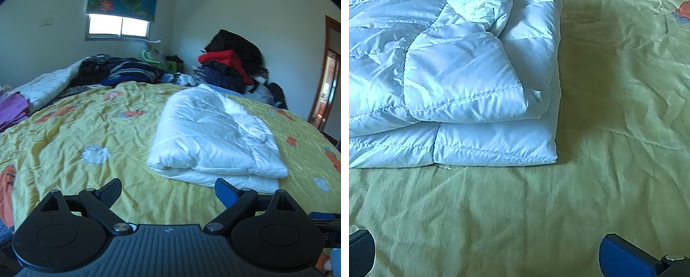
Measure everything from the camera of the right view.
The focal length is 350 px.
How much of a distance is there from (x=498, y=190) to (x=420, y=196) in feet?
0.18

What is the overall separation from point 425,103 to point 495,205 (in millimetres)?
79

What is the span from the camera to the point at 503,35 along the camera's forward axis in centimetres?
25.6

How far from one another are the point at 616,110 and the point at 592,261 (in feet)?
0.44

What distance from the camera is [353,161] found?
248 mm

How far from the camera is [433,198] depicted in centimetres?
23.1

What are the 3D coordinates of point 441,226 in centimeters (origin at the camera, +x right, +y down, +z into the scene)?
(-4.9, 5.6, 21.4)

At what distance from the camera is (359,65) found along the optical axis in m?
0.21

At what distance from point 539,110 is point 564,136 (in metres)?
0.06

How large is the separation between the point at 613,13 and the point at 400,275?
38.7 centimetres

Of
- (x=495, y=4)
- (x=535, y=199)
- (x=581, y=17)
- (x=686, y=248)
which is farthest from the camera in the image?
(x=581, y=17)

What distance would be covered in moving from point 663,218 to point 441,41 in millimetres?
185

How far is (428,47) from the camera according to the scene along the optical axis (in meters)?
0.22

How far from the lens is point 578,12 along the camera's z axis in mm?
428

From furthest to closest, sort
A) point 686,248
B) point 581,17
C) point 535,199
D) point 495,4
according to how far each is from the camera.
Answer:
1. point 581,17
2. point 495,4
3. point 535,199
4. point 686,248

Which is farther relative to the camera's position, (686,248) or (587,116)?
(587,116)

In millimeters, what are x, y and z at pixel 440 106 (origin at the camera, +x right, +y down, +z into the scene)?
(-46, -19, 203)

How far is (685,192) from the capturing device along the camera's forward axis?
0.704ft

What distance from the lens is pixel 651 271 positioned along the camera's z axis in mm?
91

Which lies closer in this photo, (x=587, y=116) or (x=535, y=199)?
(x=535, y=199)

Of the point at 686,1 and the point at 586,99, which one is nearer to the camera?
the point at 586,99

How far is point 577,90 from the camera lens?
30.4 cm

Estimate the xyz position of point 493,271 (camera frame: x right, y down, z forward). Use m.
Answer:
(-0.014, 0.075, 0.190)
